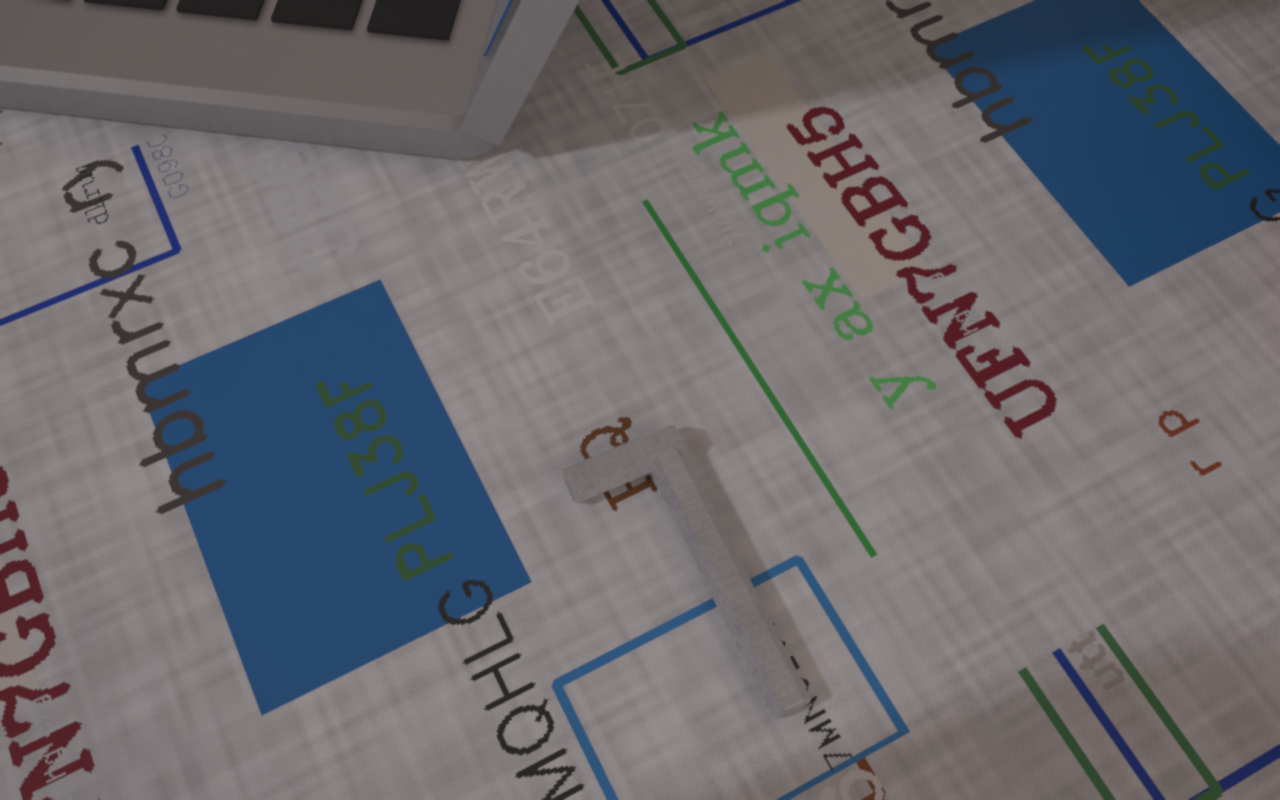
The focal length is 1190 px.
The image puts the point at [428, 133] at a depth of 22 centimeters.
Straight-line distance, the point at [59, 81] to the point at [226, 130]: 3 centimeters.
The camera sees the point at [59, 81] at a depth of 23 centimeters.
